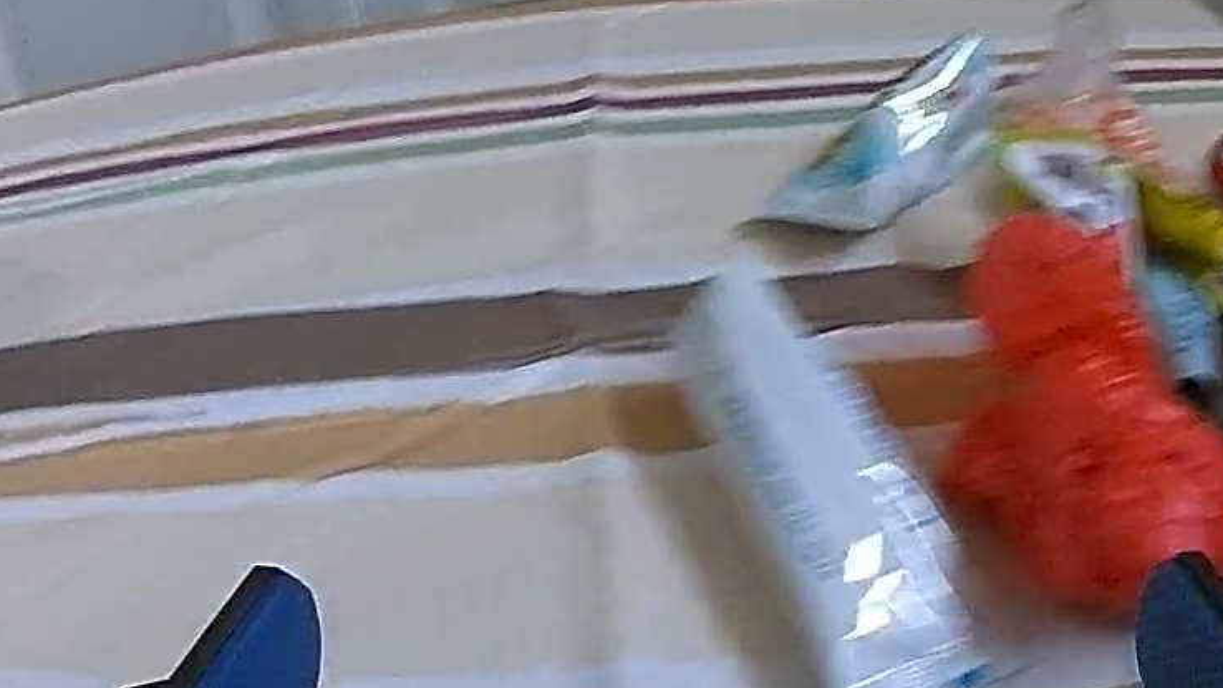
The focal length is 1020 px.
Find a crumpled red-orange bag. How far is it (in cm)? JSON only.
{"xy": [1077, 456], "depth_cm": 17.4}
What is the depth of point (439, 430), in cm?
23.7
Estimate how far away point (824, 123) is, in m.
0.352
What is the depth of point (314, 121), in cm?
38.0
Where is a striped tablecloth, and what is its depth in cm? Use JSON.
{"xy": [47, 377], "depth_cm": 25.7}
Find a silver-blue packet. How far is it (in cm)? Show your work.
Location: (894, 151)
Edge pixels: (859, 117), (931, 199)
Size in pixels = sqrt((931 - 859)**2 + (199 - 117)**2) = 109 px
True size ~ 3.3 cm
Distance from the camera = focal length * true size / size in pixels = 1020 * 3.3 / 109 = 30.9 cm
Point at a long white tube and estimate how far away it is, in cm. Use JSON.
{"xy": [860, 607], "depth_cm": 17.5}
